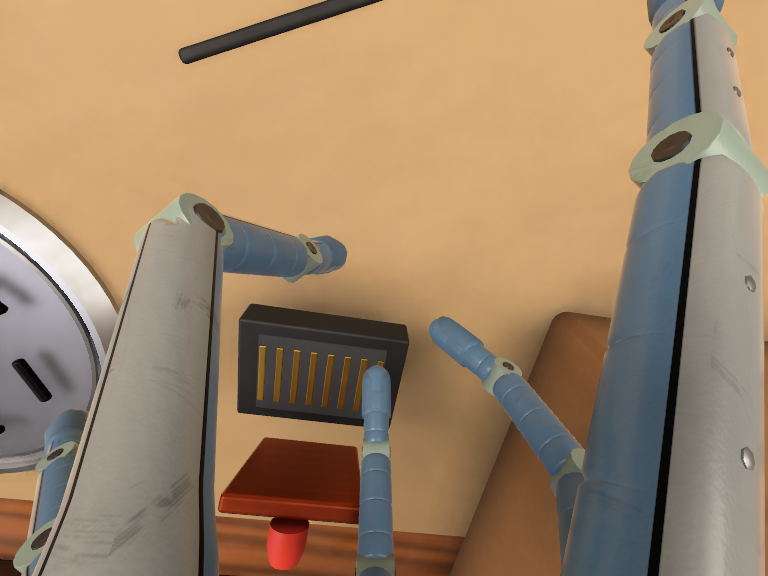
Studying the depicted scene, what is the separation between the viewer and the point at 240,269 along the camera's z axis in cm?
9.0

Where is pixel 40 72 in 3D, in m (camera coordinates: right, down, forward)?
(-0.187, -0.117, 0.193)

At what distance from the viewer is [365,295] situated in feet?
0.821

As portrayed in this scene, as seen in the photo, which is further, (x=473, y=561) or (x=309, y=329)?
(x=473, y=561)

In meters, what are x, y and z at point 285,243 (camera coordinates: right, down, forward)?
(-0.029, -0.013, 0.104)

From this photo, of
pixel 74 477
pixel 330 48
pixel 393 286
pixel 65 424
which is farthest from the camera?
pixel 393 286

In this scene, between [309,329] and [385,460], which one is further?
[309,329]

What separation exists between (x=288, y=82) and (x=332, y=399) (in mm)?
188

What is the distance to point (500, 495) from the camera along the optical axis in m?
0.298

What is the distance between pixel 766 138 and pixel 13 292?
48.7cm

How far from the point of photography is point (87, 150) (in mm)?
209

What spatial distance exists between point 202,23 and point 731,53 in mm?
221

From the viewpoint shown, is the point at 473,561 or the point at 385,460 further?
the point at 473,561

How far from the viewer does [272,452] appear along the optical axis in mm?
198

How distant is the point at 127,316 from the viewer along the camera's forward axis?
0.053 meters

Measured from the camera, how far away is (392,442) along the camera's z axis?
1.001 ft

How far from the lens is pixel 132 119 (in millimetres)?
203

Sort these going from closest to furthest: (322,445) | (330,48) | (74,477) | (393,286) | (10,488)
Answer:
(74,477)
(330,48)
(322,445)
(393,286)
(10,488)

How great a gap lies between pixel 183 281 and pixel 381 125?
179 millimetres

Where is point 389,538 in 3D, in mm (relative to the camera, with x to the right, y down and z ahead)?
(2, 96, 136)

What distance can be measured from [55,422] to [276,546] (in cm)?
11.0

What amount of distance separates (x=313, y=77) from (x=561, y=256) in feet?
0.631

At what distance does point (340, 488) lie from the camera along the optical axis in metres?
0.164
